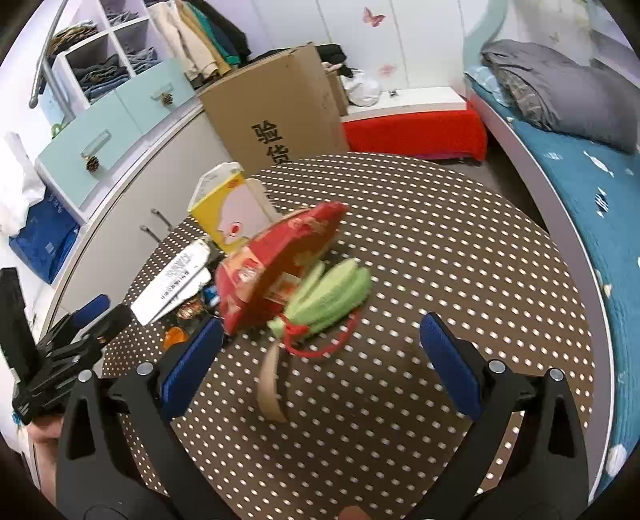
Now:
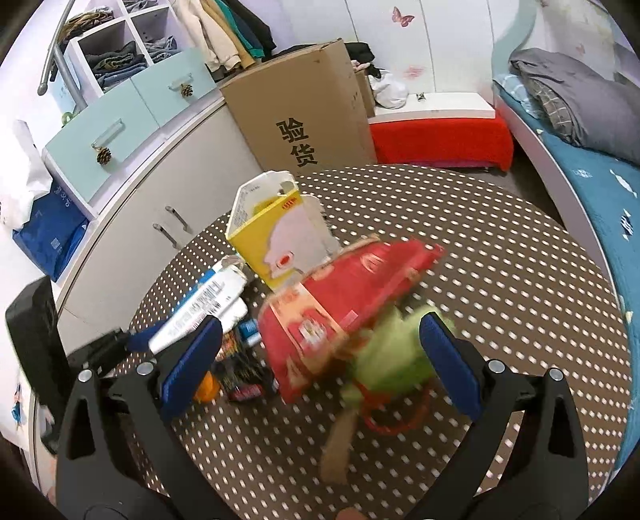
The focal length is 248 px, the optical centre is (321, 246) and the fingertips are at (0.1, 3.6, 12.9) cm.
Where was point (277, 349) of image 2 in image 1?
[223, 293]
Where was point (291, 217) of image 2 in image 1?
[237, 195]
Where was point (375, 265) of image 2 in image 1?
[298, 224]
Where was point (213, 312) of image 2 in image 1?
[183, 278]
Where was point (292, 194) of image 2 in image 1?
[235, 176]
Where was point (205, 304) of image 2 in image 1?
[177, 271]
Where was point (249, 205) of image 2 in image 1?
[208, 189]
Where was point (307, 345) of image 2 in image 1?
[243, 284]
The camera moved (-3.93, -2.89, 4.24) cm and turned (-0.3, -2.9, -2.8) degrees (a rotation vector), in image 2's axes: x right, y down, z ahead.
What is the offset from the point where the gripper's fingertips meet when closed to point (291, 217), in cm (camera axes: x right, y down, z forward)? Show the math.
Same point in image 1: (237, 195)
Lens distortion: too large to triangulate
Estimated depth ≈ 15.5 cm
Right of the camera = (x - centre x) × depth / focal length = (291 - 321) × 15.5 / 248 = -1.9 cm
Down from the camera = (y - centre y) × depth / focal length = (217 - 246) × 15.5 / 248 = -1.8 cm
From the fingertips = (right, down, depth) - fingertips = (-1.9, -1.8, 15.5) - (0.1, 3.6, 12.9) = (-2.0, -5.4, 2.6) cm
Would the fingertips close on that exact spot? no
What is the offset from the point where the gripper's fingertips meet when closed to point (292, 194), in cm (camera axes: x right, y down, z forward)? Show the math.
Same point in image 1: (235, 176)
Lens distortion: too large to triangulate
Estimated depth ≈ 14.8 cm
Right of the camera = (x - centre x) × depth / focal length = (292 - 321) × 14.8 / 248 = -1.7 cm
Down from the camera = (y - centre y) × depth / focal length = (194 - 246) × 14.8 / 248 = -3.1 cm
From the fingertips = (right, down, depth) - fingertips = (-1.7, -3.1, 14.8) - (0.1, 3.6, 12.9) = (-1.8, -6.7, 1.9) cm
Would the fingertips close on that exact spot? no
